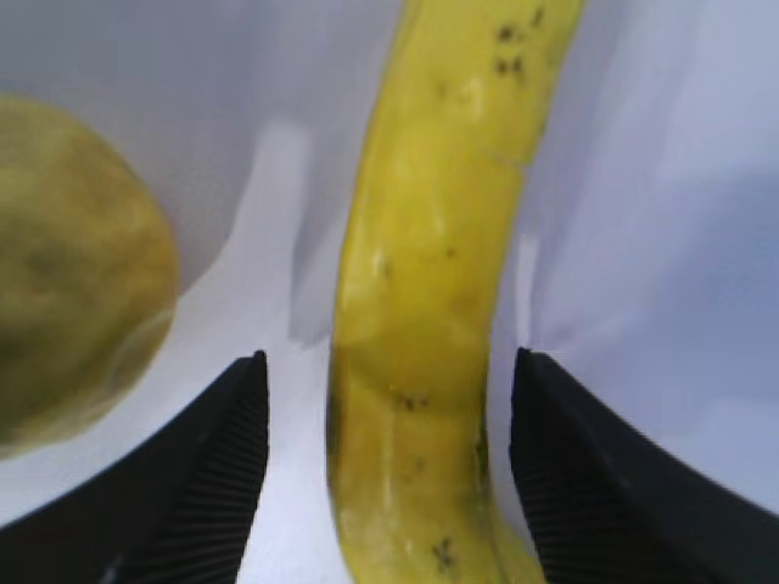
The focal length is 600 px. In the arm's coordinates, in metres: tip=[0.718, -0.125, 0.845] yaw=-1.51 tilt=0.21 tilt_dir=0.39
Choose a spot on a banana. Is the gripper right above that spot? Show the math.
Banana: pixel (460, 112)
Going straight down, the gripper lands at: (386, 394)
Gap right in the image ≈ 0.013 m
Gap up in the image ≈ 0.055 m
Image right, in the arm's axes = (cos(yaw), sin(yaw)) = (cos(-1.51), sin(-1.51)) = (0.061, -0.998)
Image up, in the arm's axes = (-sin(yaw), cos(yaw)) = (0.998, 0.061)
Move = gap right * image right + gap up * image up = 0.013 * (0.061, -0.998) + 0.055 * (0.998, 0.061) = (0.056, -0.010) m
New position = tip + move = (0.718, -0.125) + (0.056, -0.010) = (0.774, -0.135) m
Length of the move = sqrt(0.056^2 + (-0.010)^2) = 0.057 m
Lined up (within 0.02 m)? 0.057 >= 0.02, so no
